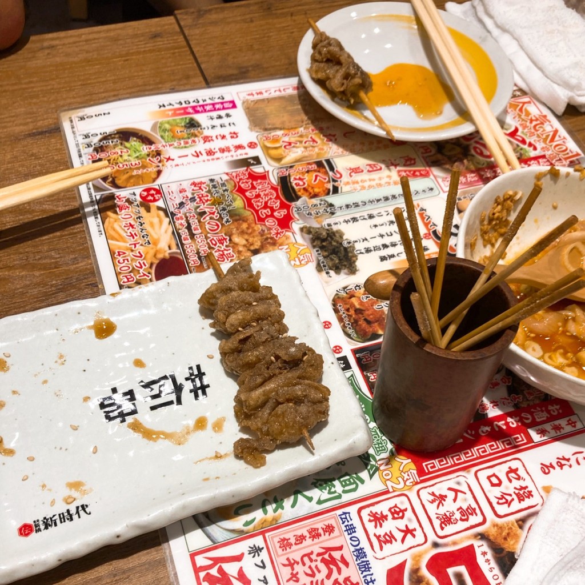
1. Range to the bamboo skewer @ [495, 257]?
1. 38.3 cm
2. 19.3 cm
1.
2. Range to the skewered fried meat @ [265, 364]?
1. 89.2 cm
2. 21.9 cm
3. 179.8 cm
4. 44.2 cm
4.
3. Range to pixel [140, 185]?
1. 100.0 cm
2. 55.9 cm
2.
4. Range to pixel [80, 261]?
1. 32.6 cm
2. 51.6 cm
2.
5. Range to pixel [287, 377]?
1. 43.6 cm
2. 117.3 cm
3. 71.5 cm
1.
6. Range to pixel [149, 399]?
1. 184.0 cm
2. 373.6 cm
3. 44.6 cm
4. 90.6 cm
3.
